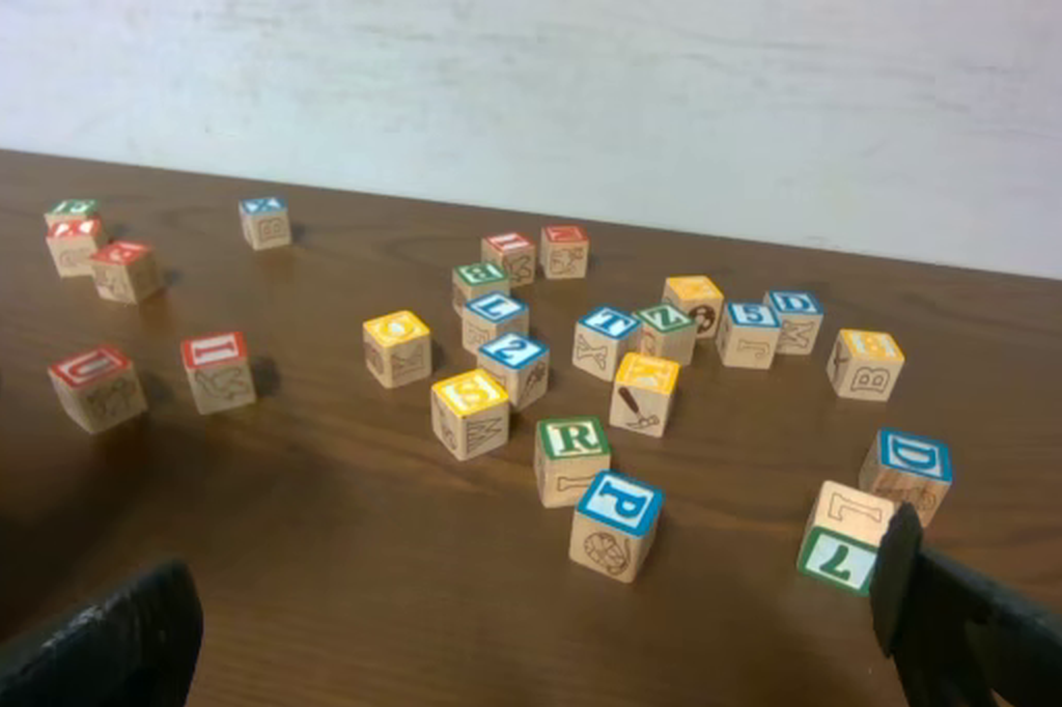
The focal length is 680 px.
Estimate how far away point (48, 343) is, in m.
0.409
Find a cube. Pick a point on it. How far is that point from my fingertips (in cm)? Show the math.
Where the fingertips would meet: pixel (528, 617), depth ~ 9.5 cm
Cube: pixel (617, 508), depth ~ 27.9 cm
Ahead = object depth - fingertip depth = 27.9 - 9.5 = 18.4 cm
Right of the fingertips ~ 3.6 cm
Down from the fingertips ~ 2.3 cm
Straight-line distance = sqrt(ahead**2 + right**2 + down**2) = sqrt(18.4**2 + 3.6**2 + 2.3**2) = 18.9 cm
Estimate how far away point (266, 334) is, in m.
0.428
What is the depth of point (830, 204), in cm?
56.0
